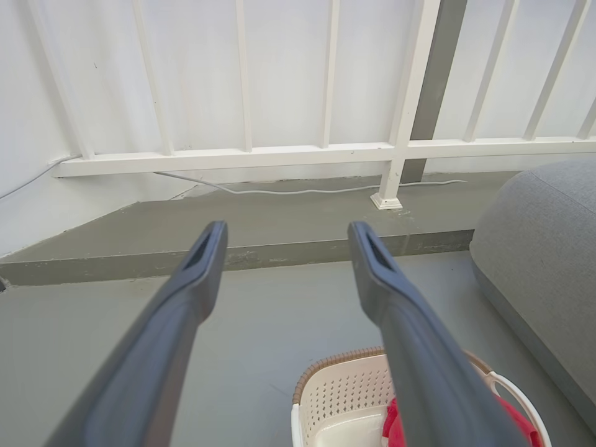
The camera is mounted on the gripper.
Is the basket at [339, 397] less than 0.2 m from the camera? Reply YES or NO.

NO

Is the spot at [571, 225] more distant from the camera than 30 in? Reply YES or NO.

NO

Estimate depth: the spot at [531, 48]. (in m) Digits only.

0.874

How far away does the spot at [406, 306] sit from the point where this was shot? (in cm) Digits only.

7.3

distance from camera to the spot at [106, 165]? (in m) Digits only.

0.661

